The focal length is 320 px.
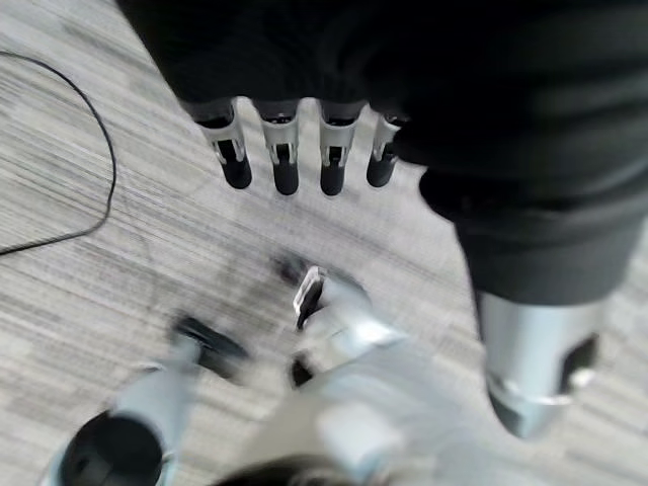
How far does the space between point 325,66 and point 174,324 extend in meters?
0.684

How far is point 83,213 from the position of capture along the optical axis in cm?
59.9

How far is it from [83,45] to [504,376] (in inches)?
32.45

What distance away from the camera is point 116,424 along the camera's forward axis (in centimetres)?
33.1

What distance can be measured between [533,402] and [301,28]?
0.097m

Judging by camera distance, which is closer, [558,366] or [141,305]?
[558,366]

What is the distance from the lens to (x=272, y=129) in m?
0.147

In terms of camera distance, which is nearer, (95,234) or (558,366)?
(558,366)

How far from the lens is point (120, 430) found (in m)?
0.328

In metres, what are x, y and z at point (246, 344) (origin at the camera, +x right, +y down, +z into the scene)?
(-0.180, 0.179, 0.673)

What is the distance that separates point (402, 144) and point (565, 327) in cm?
5.0

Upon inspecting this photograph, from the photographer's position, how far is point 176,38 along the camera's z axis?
6.5cm

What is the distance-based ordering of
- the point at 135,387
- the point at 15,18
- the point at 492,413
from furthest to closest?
the point at 492,413 → the point at 15,18 → the point at 135,387

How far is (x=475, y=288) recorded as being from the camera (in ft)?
0.241

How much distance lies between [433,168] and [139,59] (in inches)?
29.67

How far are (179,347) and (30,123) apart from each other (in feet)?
1.616

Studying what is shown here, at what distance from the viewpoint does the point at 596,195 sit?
48 mm

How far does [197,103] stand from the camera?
8.5 cm

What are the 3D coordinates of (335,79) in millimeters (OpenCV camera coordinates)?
(1, -38, 66)

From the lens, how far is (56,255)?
24.15 inches

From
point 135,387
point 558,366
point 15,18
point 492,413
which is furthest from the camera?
point 492,413

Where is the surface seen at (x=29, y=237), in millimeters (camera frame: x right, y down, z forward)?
(-571, -44, 598)
